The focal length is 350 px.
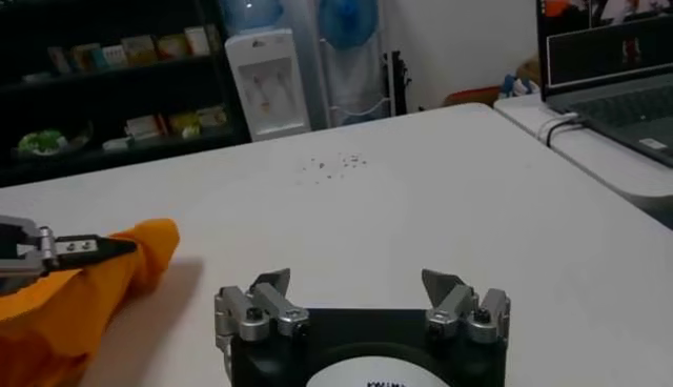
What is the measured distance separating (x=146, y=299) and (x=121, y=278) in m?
0.068

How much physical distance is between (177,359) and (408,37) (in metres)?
1.965

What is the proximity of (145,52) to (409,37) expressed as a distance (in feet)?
4.495

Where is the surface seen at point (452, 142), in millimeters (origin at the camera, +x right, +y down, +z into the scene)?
(183, -86, 561)

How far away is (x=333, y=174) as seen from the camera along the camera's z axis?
53.6 cm

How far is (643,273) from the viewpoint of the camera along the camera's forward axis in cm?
29.9

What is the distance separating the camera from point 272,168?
58.2 centimetres

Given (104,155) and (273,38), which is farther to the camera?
(104,155)

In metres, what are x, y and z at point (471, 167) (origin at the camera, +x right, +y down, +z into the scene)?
(0.187, -0.039, 0.490)

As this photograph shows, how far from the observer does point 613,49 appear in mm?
599

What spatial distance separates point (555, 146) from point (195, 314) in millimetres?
519

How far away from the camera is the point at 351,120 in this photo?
1.881 metres

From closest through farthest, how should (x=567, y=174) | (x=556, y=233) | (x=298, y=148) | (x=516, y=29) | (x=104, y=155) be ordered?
1. (x=556, y=233)
2. (x=567, y=174)
3. (x=298, y=148)
4. (x=104, y=155)
5. (x=516, y=29)

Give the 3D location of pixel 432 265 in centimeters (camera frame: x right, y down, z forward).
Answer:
(9.3, 7.1, 34.6)

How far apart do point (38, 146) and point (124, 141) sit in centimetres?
38.8

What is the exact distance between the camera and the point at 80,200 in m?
0.590

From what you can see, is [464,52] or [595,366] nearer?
[595,366]

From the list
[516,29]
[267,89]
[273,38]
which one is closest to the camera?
[273,38]

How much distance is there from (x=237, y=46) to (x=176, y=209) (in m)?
1.174

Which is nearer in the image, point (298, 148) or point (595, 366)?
point (595, 366)

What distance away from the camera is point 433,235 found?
38.4 cm

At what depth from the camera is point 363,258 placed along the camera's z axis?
0.370 meters

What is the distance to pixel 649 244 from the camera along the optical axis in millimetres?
326
